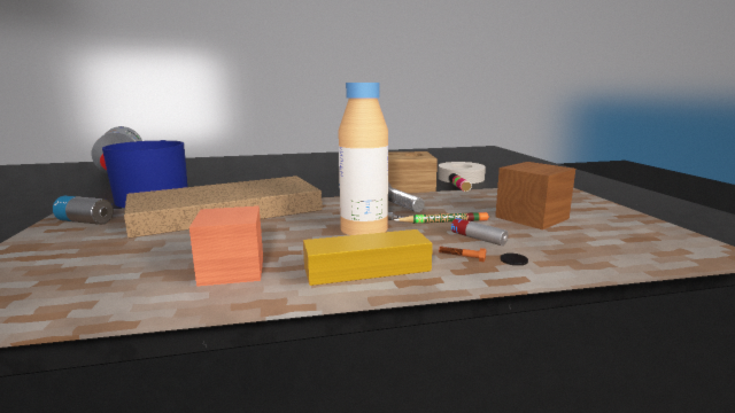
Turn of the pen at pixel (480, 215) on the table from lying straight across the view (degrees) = 6
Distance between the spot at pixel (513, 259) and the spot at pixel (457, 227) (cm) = 6.8
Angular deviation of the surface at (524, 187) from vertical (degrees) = 0
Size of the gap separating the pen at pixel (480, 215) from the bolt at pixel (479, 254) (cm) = 7.6
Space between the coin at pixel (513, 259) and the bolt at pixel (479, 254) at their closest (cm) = 1.1
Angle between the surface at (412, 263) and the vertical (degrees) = 0
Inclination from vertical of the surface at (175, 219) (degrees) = 0
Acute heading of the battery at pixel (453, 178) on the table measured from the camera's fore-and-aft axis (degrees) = 9
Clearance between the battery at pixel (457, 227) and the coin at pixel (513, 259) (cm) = 1.7
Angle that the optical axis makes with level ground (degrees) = 16
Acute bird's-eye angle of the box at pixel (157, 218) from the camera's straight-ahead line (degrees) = 63
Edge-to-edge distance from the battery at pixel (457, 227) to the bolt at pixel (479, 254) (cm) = 2.9
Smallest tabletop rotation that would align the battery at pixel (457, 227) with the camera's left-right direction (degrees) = 45
